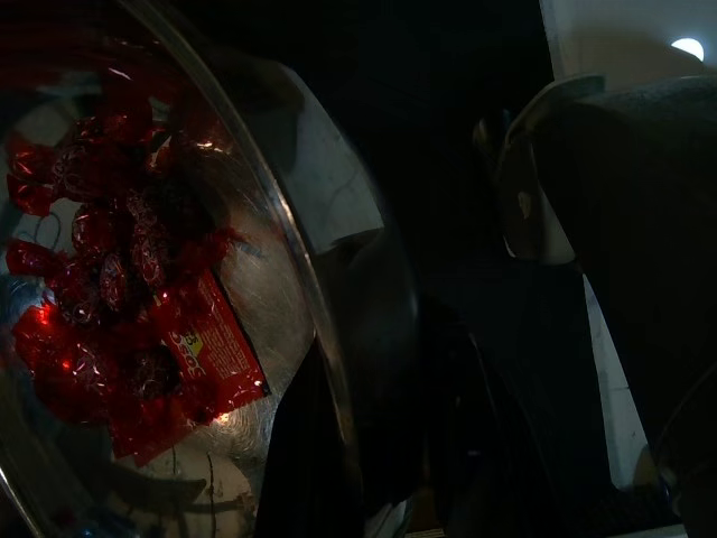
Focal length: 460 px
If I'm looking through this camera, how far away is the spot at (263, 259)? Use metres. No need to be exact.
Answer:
0.14 metres
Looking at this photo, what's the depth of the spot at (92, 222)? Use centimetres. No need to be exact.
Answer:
16 centimetres
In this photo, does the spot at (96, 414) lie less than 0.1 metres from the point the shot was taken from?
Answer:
no
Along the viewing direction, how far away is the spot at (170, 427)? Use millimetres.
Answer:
170 millimetres
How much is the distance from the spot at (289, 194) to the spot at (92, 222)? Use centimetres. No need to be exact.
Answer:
12 centimetres
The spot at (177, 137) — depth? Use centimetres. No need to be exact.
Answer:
14 centimetres
